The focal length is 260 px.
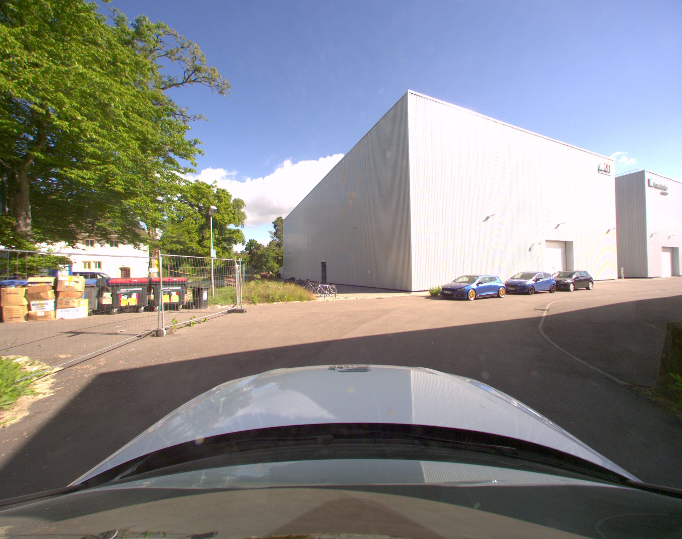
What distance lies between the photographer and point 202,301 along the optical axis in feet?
37.6

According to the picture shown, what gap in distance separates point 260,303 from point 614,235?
40.7m

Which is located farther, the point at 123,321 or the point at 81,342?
the point at 123,321

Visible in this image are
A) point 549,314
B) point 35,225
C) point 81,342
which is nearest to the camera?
point 81,342

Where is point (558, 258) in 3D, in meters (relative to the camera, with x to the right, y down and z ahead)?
(22.24, -1.02, 26.68)

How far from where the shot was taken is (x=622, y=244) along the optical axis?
119 ft

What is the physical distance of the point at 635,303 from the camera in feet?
35.9

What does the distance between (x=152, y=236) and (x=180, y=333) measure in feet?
52.6

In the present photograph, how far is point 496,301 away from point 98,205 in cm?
2047

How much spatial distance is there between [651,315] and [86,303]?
19602 mm

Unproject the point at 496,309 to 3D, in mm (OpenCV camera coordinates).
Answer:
(6356, 1711, 10771)

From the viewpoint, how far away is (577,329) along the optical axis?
22.2 feet

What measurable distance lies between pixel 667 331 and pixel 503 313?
684cm

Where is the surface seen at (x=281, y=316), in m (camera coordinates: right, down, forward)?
(-2.19, 1.61, 8.67)

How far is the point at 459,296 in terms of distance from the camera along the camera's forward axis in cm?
1391

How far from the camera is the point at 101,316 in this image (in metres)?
9.67

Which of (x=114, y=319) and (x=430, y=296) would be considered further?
(x=430, y=296)

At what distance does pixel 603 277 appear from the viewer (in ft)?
95.5

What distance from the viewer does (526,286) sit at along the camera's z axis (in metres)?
16.1

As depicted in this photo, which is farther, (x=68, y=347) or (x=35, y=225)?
(x=35, y=225)

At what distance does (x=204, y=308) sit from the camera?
11.5 m

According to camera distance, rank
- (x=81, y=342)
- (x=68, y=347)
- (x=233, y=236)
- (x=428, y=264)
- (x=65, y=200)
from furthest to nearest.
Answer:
(x=233, y=236), (x=428, y=264), (x=65, y=200), (x=81, y=342), (x=68, y=347)

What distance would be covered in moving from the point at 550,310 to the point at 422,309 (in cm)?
543
